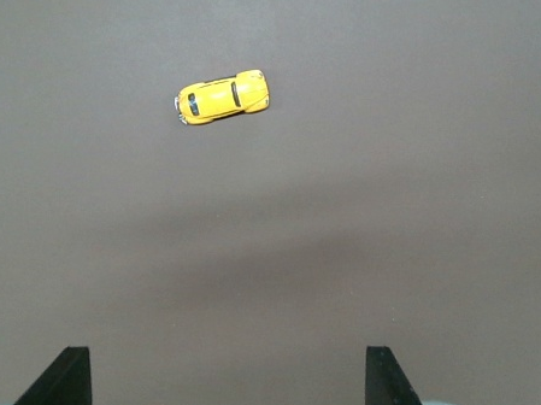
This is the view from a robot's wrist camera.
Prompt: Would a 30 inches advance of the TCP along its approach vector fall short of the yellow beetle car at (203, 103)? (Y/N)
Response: N.

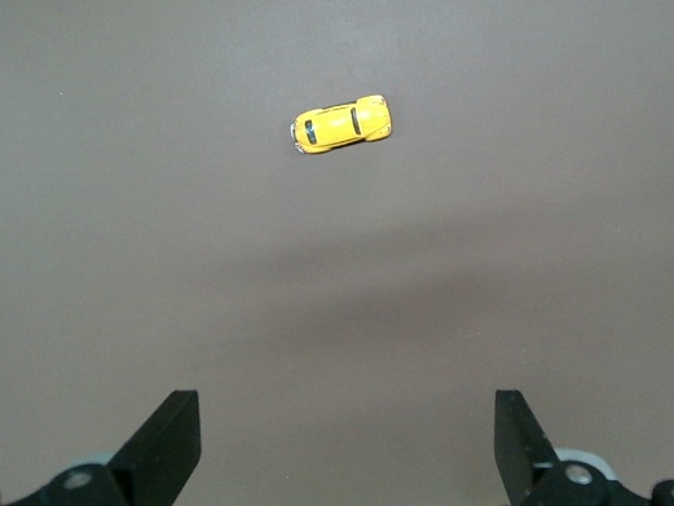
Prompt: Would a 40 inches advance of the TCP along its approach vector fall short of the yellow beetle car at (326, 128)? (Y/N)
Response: N.

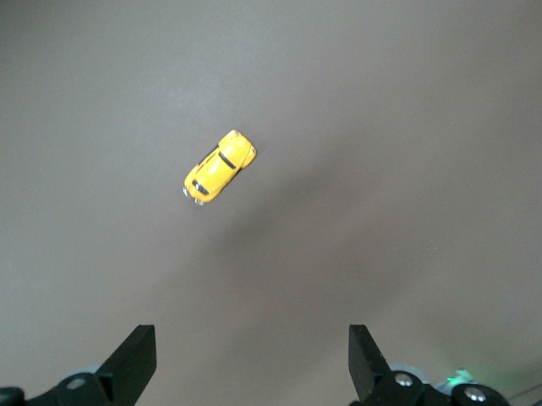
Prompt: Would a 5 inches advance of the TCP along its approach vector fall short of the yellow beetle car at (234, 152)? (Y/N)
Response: Y.

